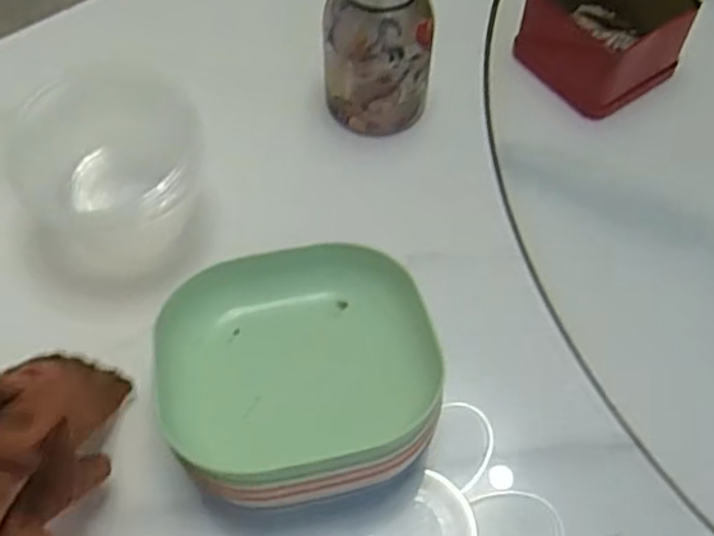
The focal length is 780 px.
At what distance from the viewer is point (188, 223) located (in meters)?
0.50

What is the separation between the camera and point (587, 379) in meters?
0.46

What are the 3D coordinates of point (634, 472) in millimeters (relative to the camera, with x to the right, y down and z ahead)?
(156, 116, 429)

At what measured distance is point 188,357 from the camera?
1.411 feet

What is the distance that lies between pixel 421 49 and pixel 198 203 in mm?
171

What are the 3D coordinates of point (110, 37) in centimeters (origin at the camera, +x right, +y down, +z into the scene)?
(-18.3, -17.0, 59.9)

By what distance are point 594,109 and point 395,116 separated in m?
0.15

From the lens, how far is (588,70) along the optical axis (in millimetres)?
548

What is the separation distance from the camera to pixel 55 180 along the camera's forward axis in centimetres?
48.8

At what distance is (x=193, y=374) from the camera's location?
42.9 cm

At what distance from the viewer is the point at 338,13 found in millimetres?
489

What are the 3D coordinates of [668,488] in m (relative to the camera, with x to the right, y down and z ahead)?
(0.171, 0.121, 0.415)

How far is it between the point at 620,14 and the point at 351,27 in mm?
248

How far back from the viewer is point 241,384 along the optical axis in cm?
43.0

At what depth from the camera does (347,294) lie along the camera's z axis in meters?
0.44
